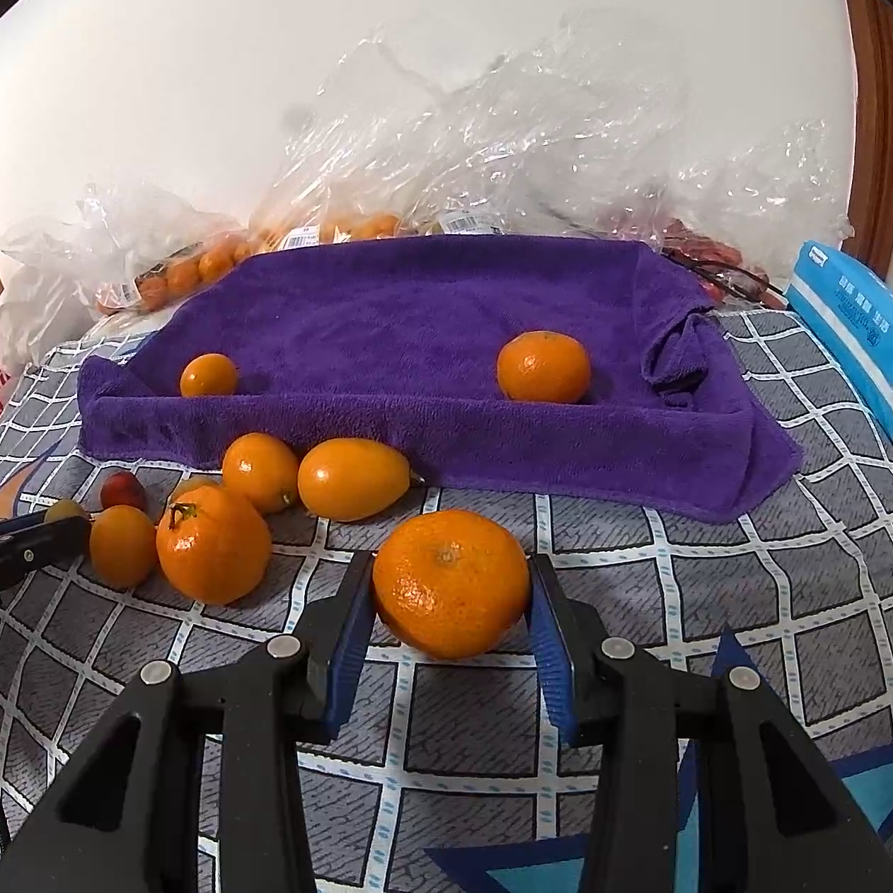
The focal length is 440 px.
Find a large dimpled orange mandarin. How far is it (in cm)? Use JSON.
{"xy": [451, 582], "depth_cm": 9.9}
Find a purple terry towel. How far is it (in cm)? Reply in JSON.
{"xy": [415, 320], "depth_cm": 26.8}
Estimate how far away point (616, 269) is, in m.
0.274
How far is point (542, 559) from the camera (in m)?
0.111
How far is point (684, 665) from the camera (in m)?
0.109
